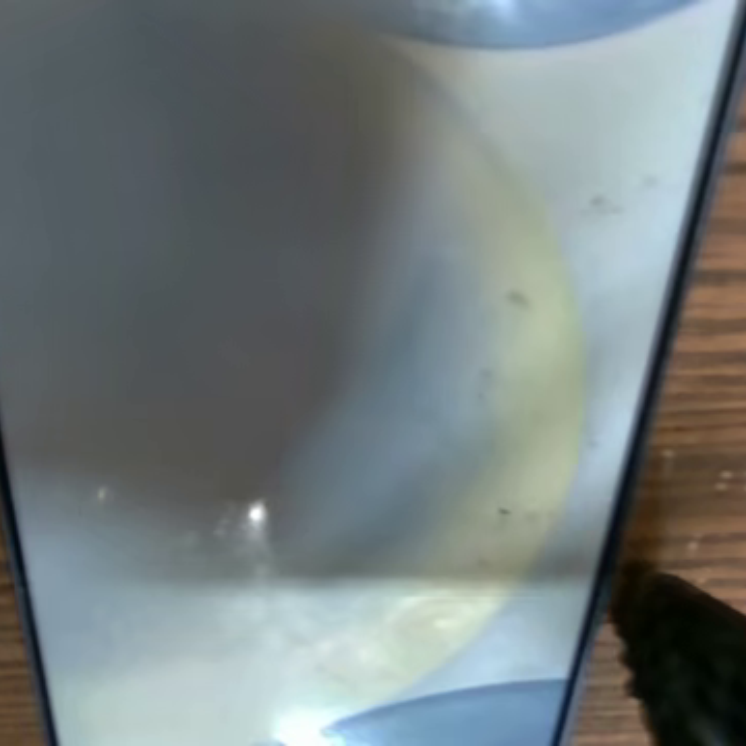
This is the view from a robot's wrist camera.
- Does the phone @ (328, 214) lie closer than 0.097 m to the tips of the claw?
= Yes
